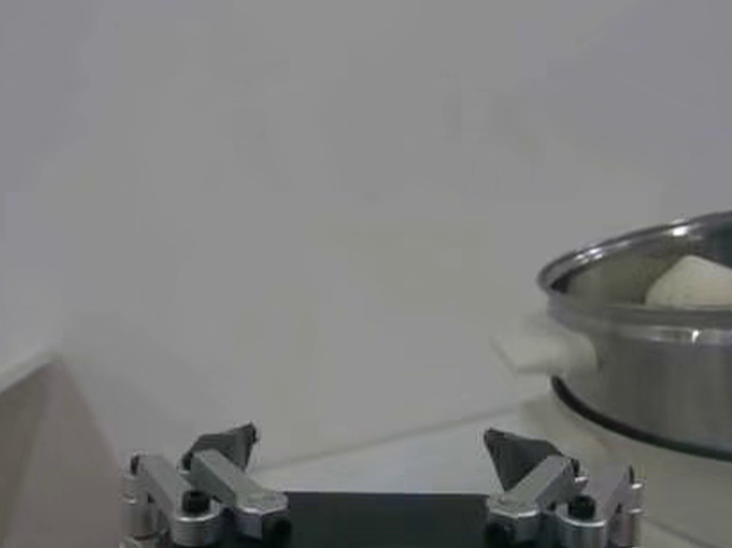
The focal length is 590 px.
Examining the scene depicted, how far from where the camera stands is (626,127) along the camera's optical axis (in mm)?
683

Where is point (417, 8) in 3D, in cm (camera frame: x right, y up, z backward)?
(5.6, 29.1, -65.2)

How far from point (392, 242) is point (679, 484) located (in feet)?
1.402

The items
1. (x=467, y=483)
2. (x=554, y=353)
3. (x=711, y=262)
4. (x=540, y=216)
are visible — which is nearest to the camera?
(x=554, y=353)

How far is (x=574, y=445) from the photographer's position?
0.351 m

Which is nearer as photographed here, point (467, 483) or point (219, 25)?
point (467, 483)

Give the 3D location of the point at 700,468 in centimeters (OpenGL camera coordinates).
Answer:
(16.4, -9.6, -28.6)

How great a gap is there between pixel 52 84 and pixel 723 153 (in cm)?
76.7

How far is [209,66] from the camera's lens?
25.43 inches

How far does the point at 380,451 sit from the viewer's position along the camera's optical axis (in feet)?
2.243

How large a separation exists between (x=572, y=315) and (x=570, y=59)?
43.8cm

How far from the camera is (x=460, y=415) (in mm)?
710

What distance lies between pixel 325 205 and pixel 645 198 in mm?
374

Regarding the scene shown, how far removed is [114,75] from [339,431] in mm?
480

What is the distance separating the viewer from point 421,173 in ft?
2.211

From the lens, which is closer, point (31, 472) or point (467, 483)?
point (467, 483)

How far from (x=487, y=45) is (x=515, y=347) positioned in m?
0.428

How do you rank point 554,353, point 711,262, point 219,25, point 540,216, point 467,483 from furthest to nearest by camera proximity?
point 540,216
point 219,25
point 467,483
point 711,262
point 554,353

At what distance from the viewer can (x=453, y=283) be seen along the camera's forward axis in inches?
27.21

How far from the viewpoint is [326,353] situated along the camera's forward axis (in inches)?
27.25

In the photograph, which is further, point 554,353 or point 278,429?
point 278,429

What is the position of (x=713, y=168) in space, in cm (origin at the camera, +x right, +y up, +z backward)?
(40.5, 12.3, -69.5)

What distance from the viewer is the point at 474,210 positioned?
0.683 m
